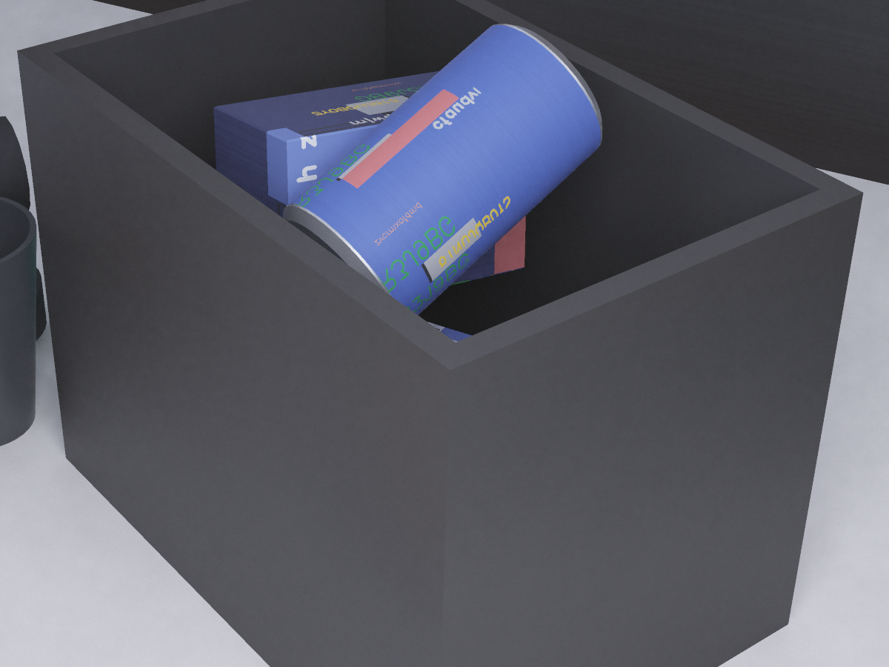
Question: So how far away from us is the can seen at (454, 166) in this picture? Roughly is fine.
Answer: 672 mm

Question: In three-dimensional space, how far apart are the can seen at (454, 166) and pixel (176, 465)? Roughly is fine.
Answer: 197 mm

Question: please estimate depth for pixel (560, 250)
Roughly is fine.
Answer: 816 mm

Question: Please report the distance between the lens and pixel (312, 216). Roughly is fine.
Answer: 666 mm

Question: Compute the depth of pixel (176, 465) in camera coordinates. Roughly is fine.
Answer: 771 mm

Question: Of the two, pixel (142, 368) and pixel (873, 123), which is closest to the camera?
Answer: pixel (142, 368)

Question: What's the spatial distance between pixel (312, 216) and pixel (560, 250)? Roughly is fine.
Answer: 182 mm

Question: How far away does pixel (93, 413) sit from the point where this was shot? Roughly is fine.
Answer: 830 mm

